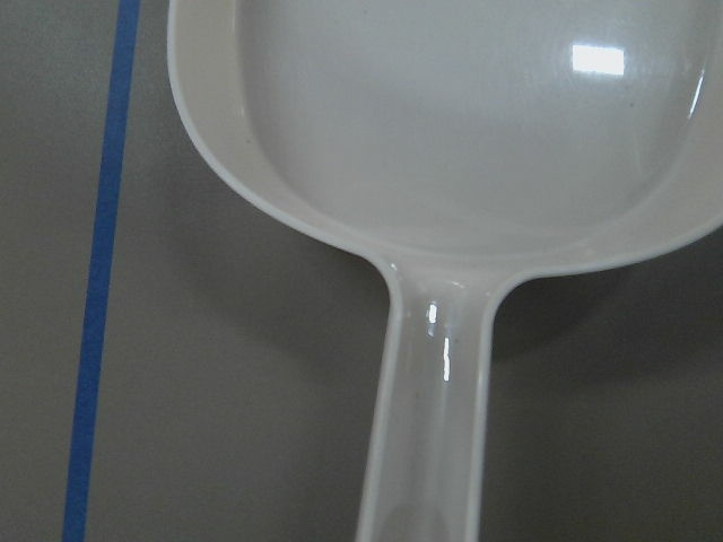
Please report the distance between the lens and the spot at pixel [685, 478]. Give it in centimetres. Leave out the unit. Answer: 20.5
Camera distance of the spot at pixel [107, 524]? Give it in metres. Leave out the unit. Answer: 0.222
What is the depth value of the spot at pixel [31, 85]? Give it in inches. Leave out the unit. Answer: 9.5
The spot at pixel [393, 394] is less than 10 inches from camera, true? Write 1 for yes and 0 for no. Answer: 1
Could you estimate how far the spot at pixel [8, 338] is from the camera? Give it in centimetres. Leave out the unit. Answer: 23.2
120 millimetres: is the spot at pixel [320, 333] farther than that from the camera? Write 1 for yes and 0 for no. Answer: 1
